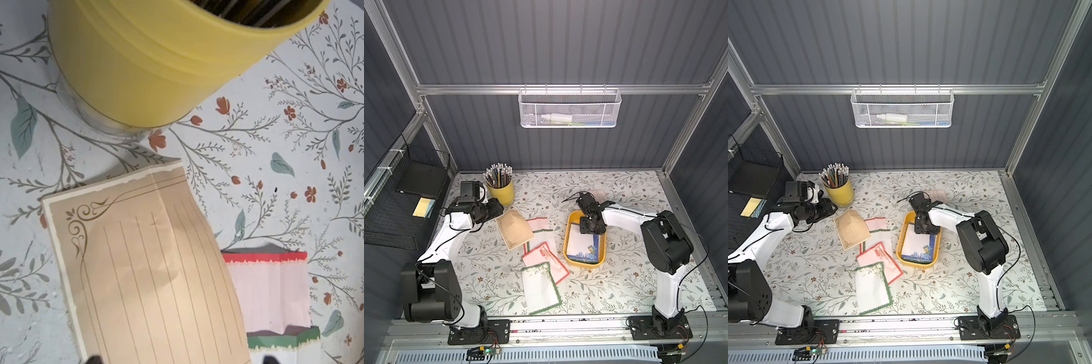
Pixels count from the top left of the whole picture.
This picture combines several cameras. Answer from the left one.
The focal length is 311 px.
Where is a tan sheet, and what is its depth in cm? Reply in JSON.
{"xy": [154, 293], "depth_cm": 23.2}
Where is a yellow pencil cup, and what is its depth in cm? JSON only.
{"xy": [144, 39], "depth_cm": 11.3}
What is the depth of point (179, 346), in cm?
24.1
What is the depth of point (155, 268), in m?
0.233
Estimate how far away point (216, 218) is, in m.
0.271
